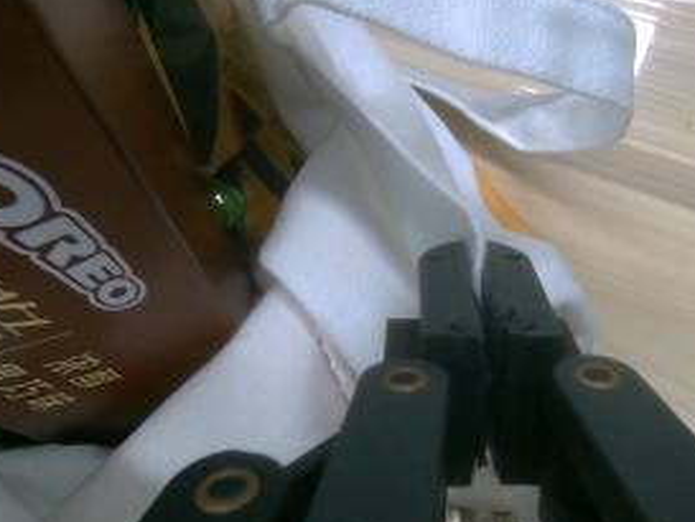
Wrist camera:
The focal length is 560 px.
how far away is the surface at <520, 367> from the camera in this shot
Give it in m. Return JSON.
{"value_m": 0.076}

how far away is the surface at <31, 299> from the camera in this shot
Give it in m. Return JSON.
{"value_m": 0.118}

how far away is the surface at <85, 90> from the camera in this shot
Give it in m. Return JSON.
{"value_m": 0.089}

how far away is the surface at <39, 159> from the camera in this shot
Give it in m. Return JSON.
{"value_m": 0.095}

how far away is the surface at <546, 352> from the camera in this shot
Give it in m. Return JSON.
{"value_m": 0.075}

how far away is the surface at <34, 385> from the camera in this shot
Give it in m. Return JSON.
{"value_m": 0.140}

